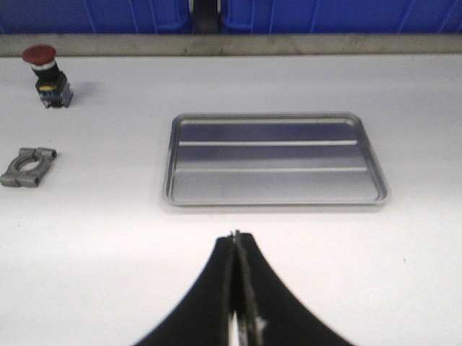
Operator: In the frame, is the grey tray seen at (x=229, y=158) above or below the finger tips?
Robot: above
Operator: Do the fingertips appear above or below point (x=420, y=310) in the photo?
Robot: above
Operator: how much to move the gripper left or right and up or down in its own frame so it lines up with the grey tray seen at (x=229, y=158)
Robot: 0.4 cm left, 6.8 cm down
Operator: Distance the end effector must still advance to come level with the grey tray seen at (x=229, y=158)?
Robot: 29.2 cm
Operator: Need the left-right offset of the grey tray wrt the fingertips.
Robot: 0.4 cm left
